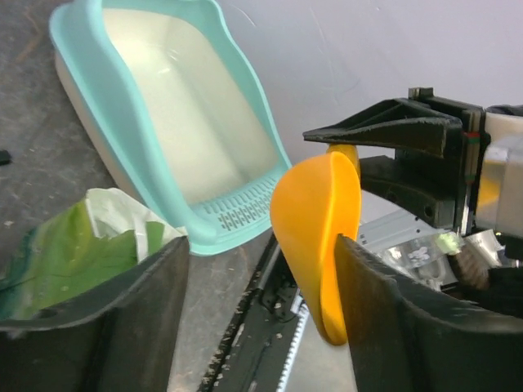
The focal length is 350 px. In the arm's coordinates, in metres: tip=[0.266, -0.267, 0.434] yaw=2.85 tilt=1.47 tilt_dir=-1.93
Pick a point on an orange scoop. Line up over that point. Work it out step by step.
Orange scoop: at (317, 195)
Where the gripper would land: (65, 358)
Offset right in the image ≈ 0.027 m
Offset up in the image ≈ 0.028 m
Image right, in the arm's axes = (cos(yaw), sin(yaw)) = (cos(2.85), sin(2.85)) = (-0.958, 0.287)
Image up, in the arm's axes = (-sin(yaw), cos(yaw)) = (-0.287, -0.958)
Move = offset right * image right + offset up * image up = 0.027 * (-0.958, 0.287) + 0.028 * (-0.287, -0.958) = (-0.034, -0.019) m
New position = tip + move = (0.266, -0.267) + (-0.034, -0.019) = (0.232, -0.286) m
Length of the move = sqrt((-0.034)^2 + (-0.019)^2) = 0.039 m
Lined up already (within 0.02 m)? 0.039 >= 0.02, so no
